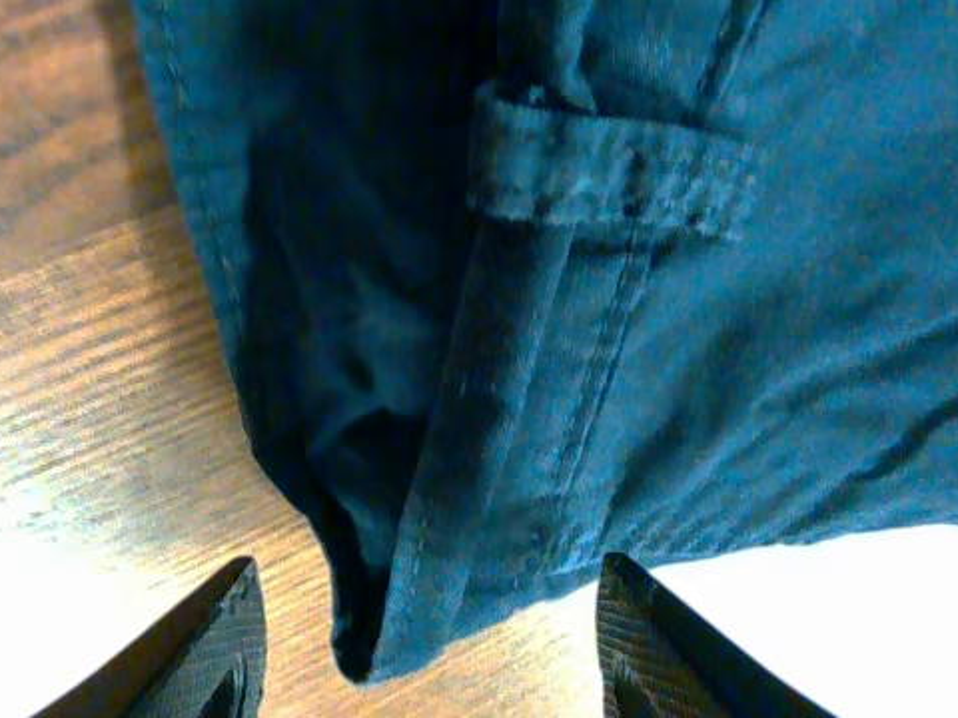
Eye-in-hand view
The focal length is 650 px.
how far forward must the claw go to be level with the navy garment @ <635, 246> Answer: Only counting the approach direction, the navy garment @ <635, 246> is forward of the fingertip plane by 3.1 centimeters.
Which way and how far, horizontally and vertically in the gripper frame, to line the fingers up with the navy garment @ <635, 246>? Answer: To center the navy garment @ <635, 246> on the tool axis, the gripper moves 3.3 centimeters right and 4.3 centimeters up.
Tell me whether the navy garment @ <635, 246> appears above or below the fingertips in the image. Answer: In the image, the navy garment @ <635, 246> is above the fingertips.
